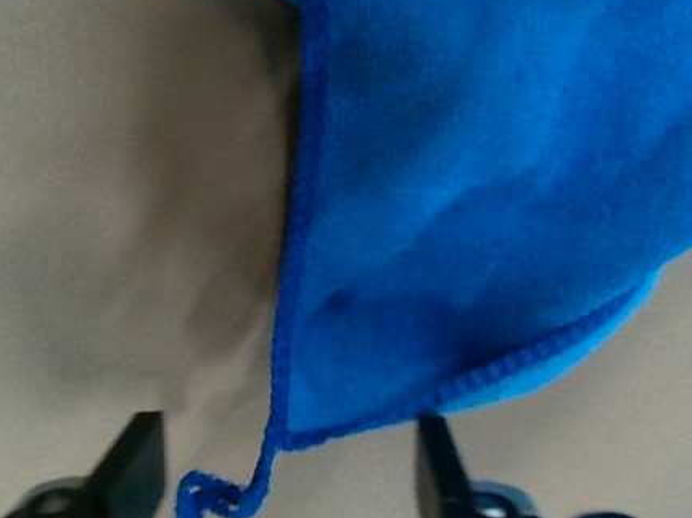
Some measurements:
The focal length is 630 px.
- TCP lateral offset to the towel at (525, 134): right 52 mm
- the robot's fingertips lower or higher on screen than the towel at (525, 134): lower
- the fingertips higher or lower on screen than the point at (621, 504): higher
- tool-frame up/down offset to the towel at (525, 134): up 80 mm
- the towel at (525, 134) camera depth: 136 mm
